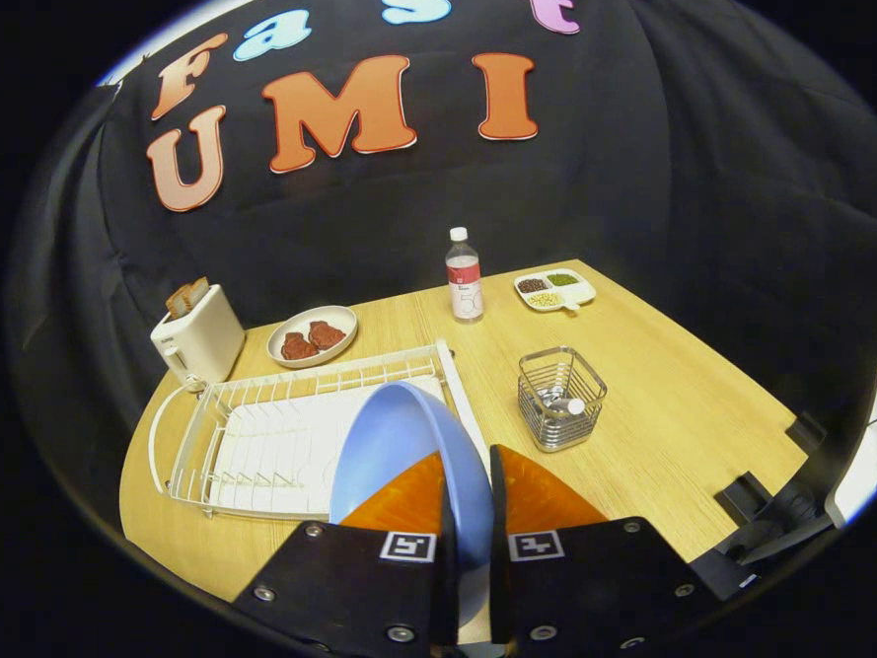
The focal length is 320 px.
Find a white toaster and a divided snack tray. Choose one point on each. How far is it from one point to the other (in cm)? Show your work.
White toaster: at (197, 337), depth ≈ 40.9 cm
Divided snack tray: at (554, 290), depth ≈ 64.5 cm
Difference across the image ≈ 65.3 cm
Depth difference = 64.5 - 40.9 = 23.6 cm
Distance = √(difference across the image² + depth difference²) = √(65.3² + 23.6²) = 69.4 cm
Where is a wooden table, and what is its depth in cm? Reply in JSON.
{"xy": [679, 411], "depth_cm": 34.8}
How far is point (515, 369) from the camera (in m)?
0.475
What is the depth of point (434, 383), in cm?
45.3
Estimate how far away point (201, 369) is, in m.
0.422
